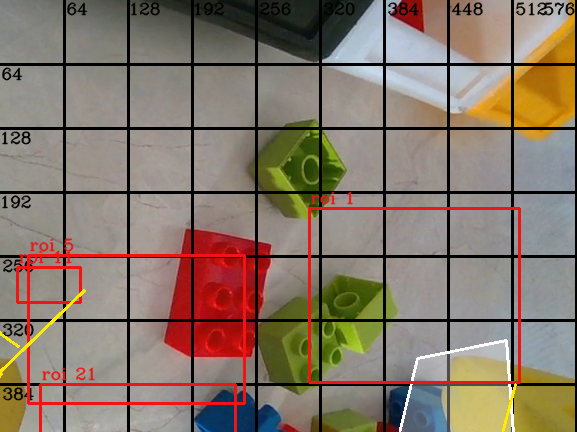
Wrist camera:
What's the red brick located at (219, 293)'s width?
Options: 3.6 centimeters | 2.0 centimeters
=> 3.6 centimeters
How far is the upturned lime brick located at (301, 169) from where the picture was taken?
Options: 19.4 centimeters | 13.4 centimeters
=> 19.4 centimeters
